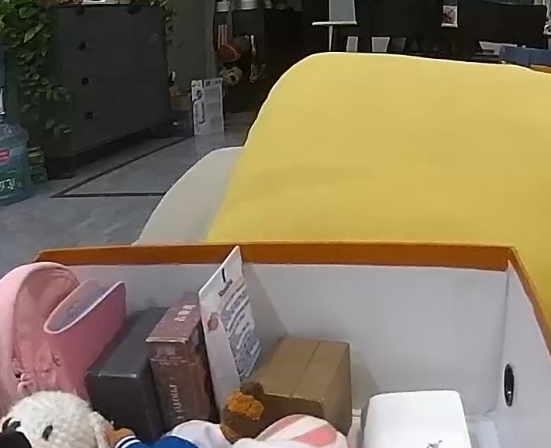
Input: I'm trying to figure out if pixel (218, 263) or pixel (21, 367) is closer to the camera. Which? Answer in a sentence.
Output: Pixel (21, 367) is nearer the lens.
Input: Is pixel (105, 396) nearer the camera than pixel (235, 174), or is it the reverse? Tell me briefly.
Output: Pixel (105, 396), it seems.
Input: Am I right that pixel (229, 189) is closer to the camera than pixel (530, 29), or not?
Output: yep
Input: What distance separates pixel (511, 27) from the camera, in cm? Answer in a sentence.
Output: I'd say 231.0 centimetres.
